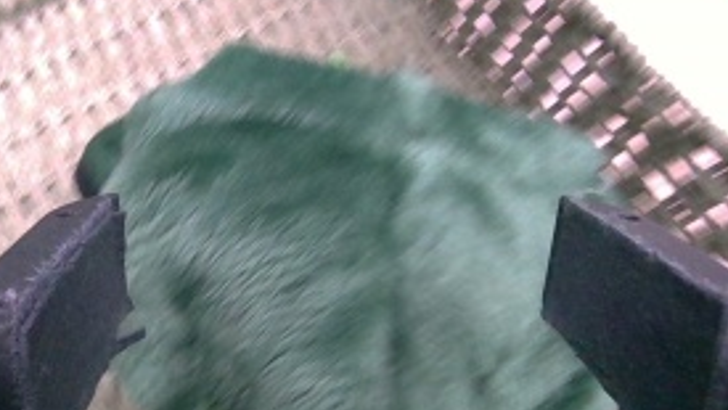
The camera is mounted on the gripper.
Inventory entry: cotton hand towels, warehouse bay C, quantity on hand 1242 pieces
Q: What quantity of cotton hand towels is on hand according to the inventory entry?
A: The entry lists 1242 pieces on hand.
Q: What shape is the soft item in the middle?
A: Irregular and crumpled
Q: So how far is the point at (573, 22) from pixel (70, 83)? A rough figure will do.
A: About 18 centimetres
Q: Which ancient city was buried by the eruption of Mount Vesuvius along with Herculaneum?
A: Pompeii
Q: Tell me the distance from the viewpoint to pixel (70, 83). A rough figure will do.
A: About 22 centimetres
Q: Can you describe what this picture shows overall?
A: A soft, green, fuzzy-looking item lies between two dark gripper jaws. Beneath and behind it is a pale woven surface, with a darker woven band and a bright white area at the upper right. The picture is somewhat blurry.
